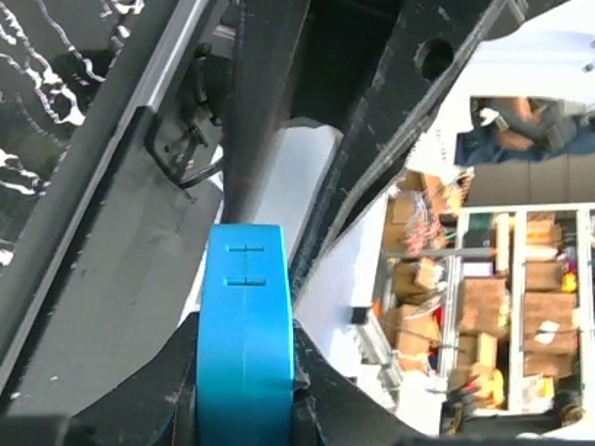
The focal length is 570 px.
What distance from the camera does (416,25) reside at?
0.426 ft

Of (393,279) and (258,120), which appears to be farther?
(393,279)

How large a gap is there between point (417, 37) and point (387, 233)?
12.430 ft

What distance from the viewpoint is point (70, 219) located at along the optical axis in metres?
0.362

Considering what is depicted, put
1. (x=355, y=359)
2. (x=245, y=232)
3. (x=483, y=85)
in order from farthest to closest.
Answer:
(x=355, y=359), (x=483, y=85), (x=245, y=232)

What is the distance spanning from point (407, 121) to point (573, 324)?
13.481 feet

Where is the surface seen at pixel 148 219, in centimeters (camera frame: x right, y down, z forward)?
(-11.1, -0.3, 41.6)

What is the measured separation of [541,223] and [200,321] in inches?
173.72

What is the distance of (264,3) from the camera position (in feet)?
0.440

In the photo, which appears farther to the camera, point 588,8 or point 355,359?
point 355,359

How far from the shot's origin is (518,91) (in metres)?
0.425

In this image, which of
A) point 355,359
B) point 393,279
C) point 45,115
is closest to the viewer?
point 45,115

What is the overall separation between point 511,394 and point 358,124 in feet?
13.005

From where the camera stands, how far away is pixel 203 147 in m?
0.472

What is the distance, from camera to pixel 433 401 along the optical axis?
40.06 inches

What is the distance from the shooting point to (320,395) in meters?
0.088

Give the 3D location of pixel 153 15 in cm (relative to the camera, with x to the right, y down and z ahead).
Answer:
(-11.2, -16.2, 44.3)

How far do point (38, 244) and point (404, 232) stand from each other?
11.707 feet

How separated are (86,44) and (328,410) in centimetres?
35.2

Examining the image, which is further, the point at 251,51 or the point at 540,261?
the point at 540,261

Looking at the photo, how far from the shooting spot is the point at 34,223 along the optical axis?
327 millimetres

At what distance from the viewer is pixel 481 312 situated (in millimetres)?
3868

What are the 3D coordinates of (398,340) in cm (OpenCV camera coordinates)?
(66.1, 77.5, 376.5)
